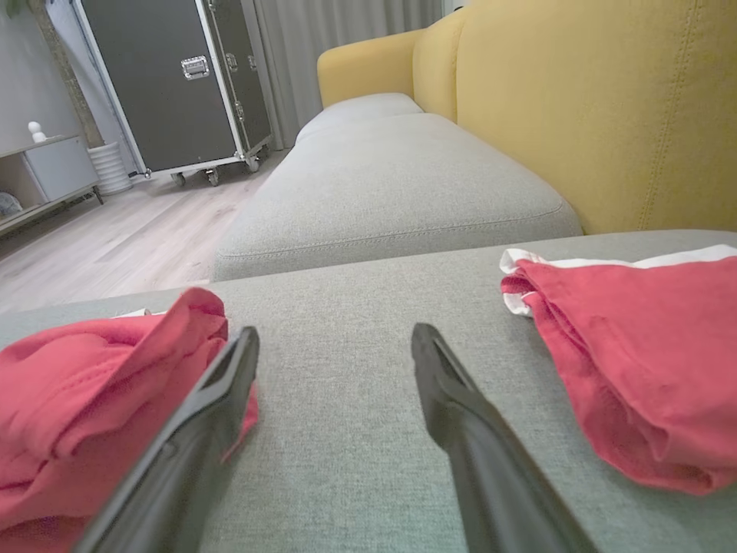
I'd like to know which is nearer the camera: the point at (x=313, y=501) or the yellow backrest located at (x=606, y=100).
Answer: the point at (x=313, y=501)
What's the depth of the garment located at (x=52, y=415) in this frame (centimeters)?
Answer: 9.7 centimeters
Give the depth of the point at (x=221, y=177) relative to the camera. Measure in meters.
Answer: 2.700 meters
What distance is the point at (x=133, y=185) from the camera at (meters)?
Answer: 3.020 meters
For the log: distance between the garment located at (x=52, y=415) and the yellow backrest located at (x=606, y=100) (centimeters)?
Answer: 63.8 centimeters
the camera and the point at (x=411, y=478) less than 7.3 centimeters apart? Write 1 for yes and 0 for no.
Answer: 0
